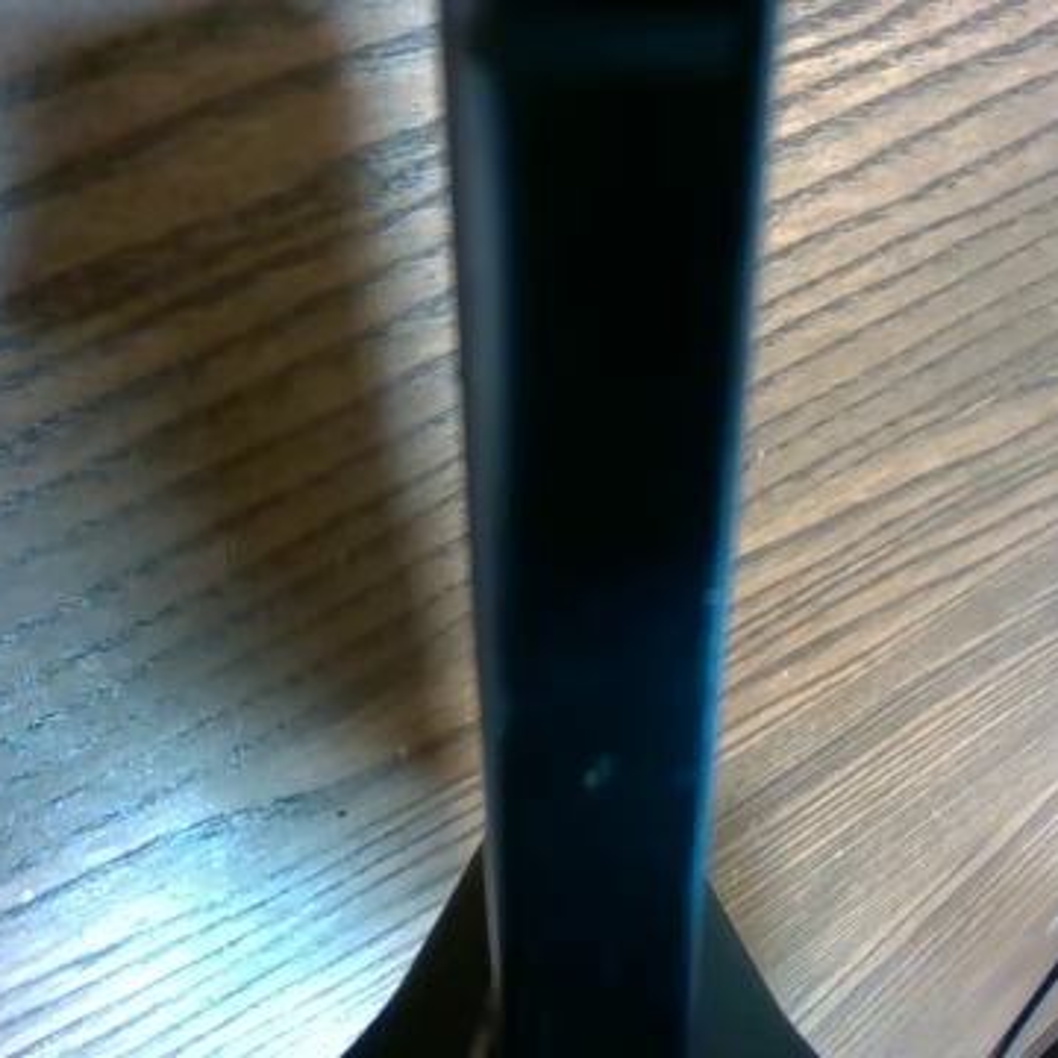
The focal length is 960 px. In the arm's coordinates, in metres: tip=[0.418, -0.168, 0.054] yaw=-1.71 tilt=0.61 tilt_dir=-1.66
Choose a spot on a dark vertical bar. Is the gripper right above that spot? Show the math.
Dark vertical bar: at (609, 92)
Where the gripper would land: (355, 613)
Gap right in the image ≈ -0.016 m (measured in the arm's xy plane; from this camera angle, the point appears right of the landing spot)
Gap up in the image ≈ 0.070 m
Image right, in the arm's axes = (cos(yaw), sin(yaw)) = (cos(-1.71), sin(-1.71)) = (-0.139, -0.990)
Image up, in the arm's axes = (-sin(yaw), cos(yaw)) = (0.990, -0.139)
Move = gap right × image right + gap up × image up = -0.016 × (-0.139, -0.990) + 0.070 × (0.990, -0.139) = (0.072, 0.006) m
Target = tip + move = (0.418, -0.168) + (0.072, 0.006) = (0.490, -0.162) m
Length of the move = √(0.072² + 0.006²) = 0.072 m
Lined up (within 0.02 m)? 0.072 ≥ 0.02, so no
